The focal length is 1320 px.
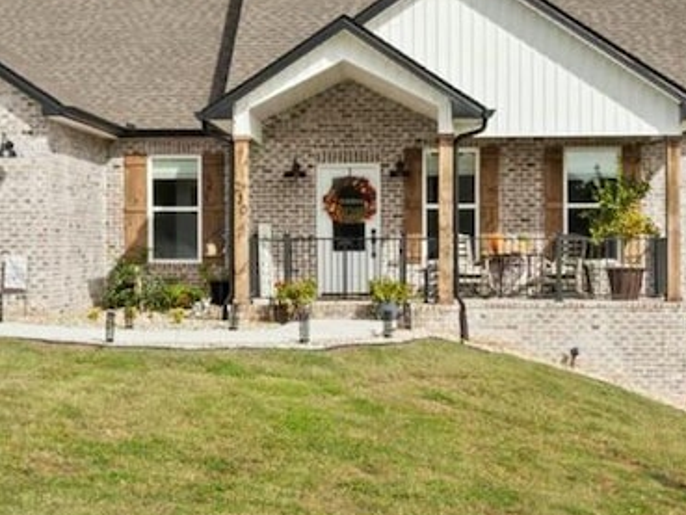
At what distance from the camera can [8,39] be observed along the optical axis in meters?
25.0

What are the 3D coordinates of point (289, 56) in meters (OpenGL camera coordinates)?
(-0.82, 3.03, -19.81)

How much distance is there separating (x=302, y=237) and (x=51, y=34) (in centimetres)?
727

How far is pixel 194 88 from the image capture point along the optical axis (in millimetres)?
23550

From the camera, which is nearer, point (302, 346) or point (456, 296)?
point (302, 346)

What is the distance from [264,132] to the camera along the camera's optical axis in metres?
22.2

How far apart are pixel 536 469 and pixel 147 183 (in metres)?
12.3

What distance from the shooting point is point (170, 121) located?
2255 centimetres

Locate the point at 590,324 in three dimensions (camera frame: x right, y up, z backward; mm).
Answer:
(3714, -1008, -20115)

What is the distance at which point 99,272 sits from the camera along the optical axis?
875 inches

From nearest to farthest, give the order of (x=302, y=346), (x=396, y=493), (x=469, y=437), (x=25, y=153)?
1. (x=396, y=493)
2. (x=469, y=437)
3. (x=302, y=346)
4. (x=25, y=153)

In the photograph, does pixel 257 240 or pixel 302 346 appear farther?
pixel 257 240

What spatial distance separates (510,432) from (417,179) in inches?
371

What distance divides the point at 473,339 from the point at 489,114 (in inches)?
133

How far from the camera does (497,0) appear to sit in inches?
854

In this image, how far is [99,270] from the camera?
72.9 feet

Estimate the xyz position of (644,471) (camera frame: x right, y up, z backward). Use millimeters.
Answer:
(2836, -2020, -12638)

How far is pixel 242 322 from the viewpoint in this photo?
19.9 metres

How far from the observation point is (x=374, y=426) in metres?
12.1

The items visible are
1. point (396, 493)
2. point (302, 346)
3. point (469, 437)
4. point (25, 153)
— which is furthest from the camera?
point (25, 153)

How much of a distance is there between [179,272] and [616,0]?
380 inches

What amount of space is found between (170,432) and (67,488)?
6.66 ft

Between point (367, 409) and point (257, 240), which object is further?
point (257, 240)
